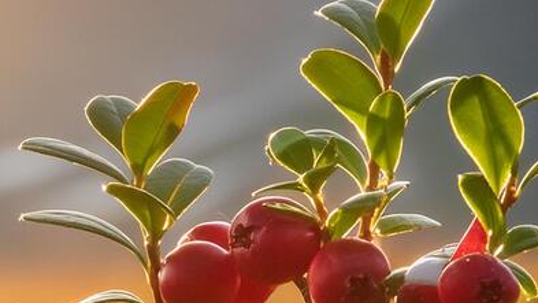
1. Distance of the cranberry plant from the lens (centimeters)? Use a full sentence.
The photo places the cranberry plant at a depth of 16.6 cm.
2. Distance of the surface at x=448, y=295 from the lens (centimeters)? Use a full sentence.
The photo places the surface at x=448, y=295 at a depth of 16.4 cm.
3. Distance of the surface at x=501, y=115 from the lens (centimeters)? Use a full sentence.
The photo places the surface at x=501, y=115 at a depth of 17.0 cm.
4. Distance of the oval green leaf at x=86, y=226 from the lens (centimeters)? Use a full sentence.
The photo places the oval green leaf at x=86, y=226 at a depth of 17.7 cm.
